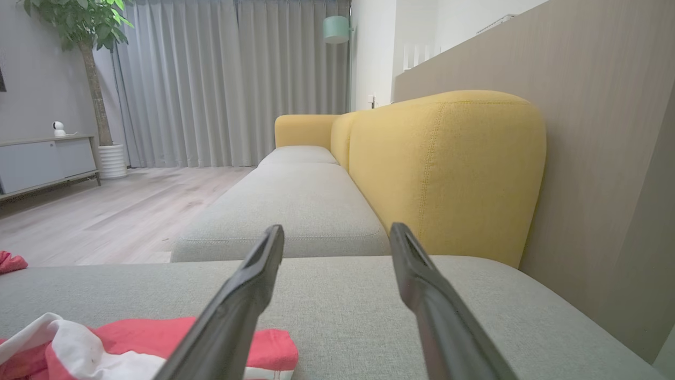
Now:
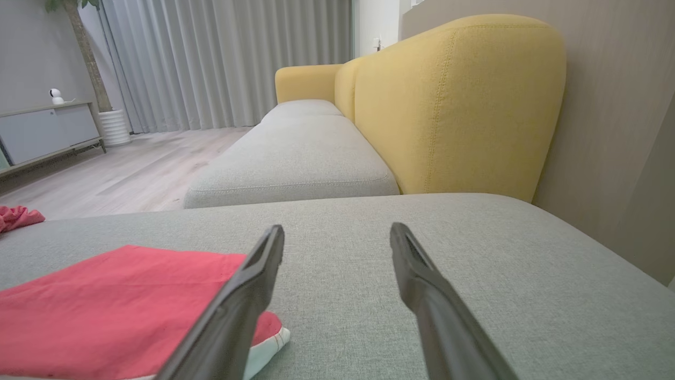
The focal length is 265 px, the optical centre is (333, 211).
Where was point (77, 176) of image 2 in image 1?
[67, 208]
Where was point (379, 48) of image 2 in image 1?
[373, 104]
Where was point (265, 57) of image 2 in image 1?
[267, 104]
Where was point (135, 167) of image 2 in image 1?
[128, 202]
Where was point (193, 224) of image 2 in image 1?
[179, 285]
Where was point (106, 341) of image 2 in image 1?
out of view
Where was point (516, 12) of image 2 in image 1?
[499, 85]
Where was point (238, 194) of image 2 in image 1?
[229, 246]
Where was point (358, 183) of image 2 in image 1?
[350, 238]
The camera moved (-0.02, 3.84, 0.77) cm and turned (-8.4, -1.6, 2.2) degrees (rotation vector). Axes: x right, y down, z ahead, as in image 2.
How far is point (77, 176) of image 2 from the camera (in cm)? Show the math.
Same point in image 1: (67, 208)
Lens distortion: too large to triangulate
Depth: about 194.2 cm
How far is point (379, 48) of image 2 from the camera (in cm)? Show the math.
Same point in image 1: (373, 104)
Lens distortion: small
Without the rotation = (373, 104) rotated by (8.4, 1.6, -2.2) degrees = (379, 53)
Shift in y = 53 - 48 = 5 px, too small to triangulate
Depth: about 209.1 cm
